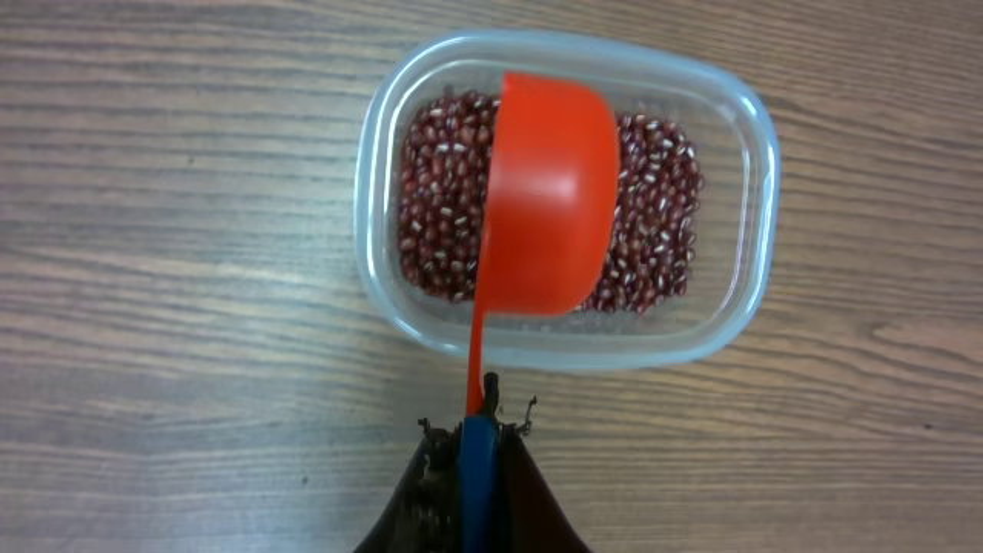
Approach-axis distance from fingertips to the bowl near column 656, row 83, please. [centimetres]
13.1
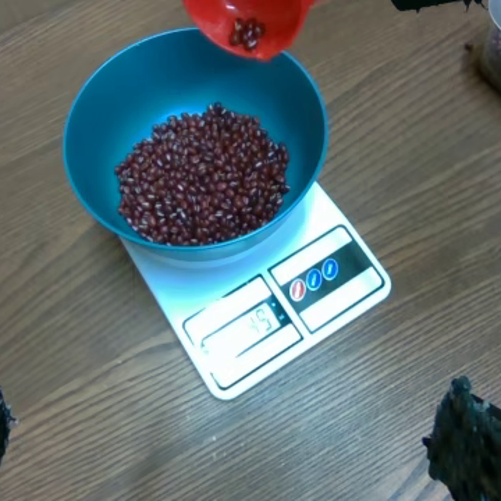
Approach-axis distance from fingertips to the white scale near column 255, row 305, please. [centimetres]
20.4
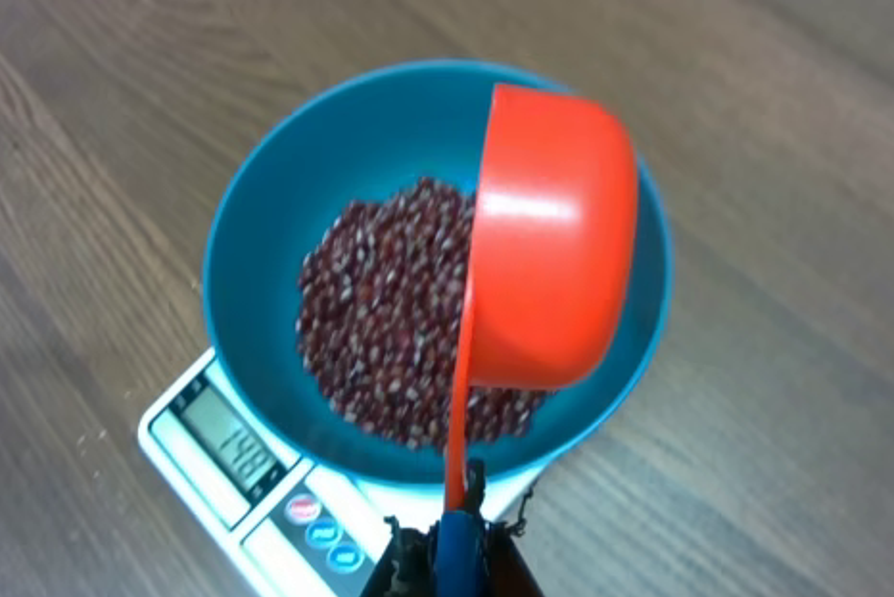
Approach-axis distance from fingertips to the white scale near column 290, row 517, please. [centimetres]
14.6
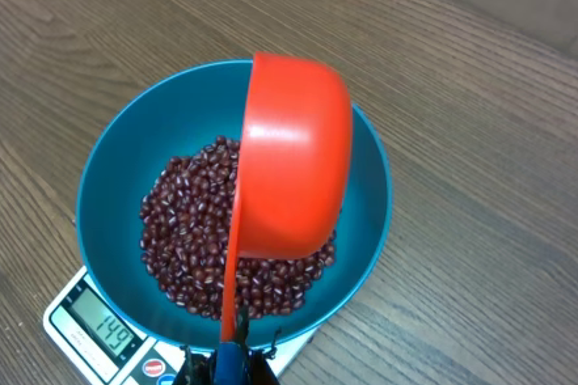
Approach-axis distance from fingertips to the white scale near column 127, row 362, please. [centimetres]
14.7
